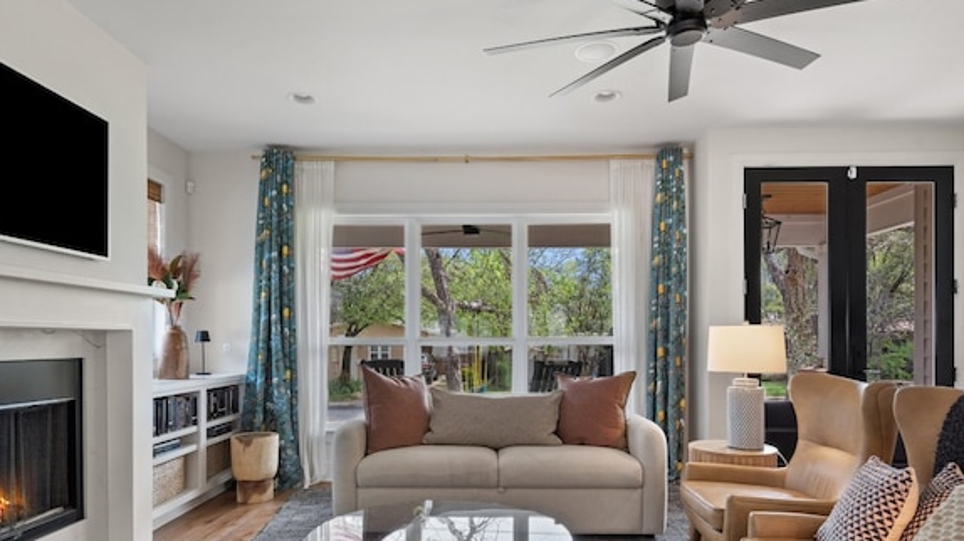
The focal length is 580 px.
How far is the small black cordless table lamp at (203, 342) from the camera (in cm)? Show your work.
Edges: (203, 329), (203, 375)
Actual size ≈ 35.3 cm
Size in the image = 375 − 329 = 46 px
Distance from the camera = focal length × actual size / size in the image = 580 × 35.3 / 46 = 445.1 cm
